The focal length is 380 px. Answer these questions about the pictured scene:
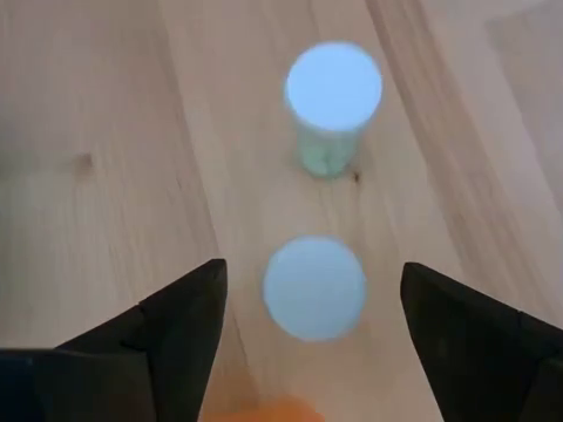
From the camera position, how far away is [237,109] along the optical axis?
0.569 ft

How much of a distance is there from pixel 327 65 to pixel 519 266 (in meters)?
0.115

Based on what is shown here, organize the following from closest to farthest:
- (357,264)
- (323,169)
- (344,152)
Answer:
(357,264)
(344,152)
(323,169)

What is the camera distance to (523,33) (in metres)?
0.172

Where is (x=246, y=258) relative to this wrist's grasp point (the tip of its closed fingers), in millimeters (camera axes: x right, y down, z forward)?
(-25, 0, 52)

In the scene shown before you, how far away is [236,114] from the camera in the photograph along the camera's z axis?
173 millimetres

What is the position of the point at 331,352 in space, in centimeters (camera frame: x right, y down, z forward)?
(2.0, 5.7, 15.3)

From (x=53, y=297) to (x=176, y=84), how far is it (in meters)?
0.110

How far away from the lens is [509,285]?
0.153m

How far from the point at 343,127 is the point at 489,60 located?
111 mm

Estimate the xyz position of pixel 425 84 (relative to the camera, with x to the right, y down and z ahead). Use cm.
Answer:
(6.4, -5.6, 17.0)

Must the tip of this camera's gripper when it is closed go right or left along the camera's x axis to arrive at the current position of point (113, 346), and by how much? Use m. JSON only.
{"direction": "left", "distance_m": 0.037}

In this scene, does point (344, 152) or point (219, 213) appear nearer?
point (344, 152)

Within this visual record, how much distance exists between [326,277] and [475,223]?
0.306 feet

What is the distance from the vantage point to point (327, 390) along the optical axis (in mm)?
150

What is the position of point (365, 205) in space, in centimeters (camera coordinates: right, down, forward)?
(3.6, -0.2, 16.2)

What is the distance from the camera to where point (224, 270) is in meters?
0.100

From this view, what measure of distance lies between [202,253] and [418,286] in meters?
0.098

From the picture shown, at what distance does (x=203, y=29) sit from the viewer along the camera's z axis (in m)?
0.182

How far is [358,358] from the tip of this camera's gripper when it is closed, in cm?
6.1

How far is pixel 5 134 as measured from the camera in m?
0.180

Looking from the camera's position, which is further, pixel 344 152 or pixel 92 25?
pixel 92 25

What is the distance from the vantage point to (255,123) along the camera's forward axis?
0.172 meters

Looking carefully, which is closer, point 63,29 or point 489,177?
point 489,177

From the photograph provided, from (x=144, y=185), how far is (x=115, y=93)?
4.9 centimetres

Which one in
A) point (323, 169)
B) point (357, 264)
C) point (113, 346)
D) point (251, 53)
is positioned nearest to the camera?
point (113, 346)

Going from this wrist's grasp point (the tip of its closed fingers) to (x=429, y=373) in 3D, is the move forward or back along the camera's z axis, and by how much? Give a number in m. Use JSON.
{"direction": "back", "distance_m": 0.021}
